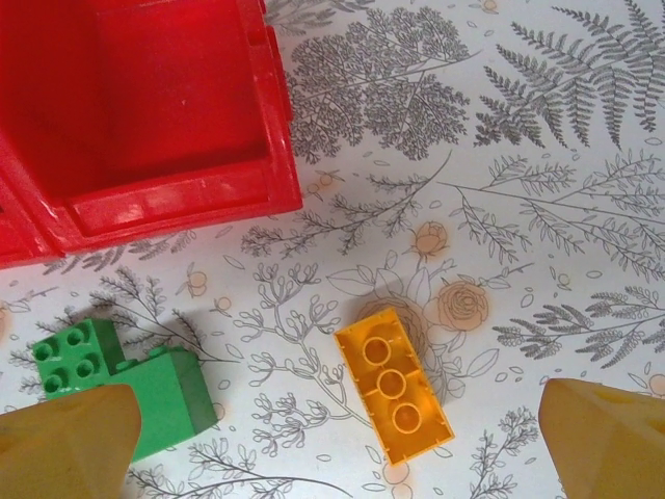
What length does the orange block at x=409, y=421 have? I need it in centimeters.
6.3 cm end to end.
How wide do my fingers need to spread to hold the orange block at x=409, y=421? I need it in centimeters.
Just about 3.1 cm.
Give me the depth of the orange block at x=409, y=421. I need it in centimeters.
About 18.4 cm.
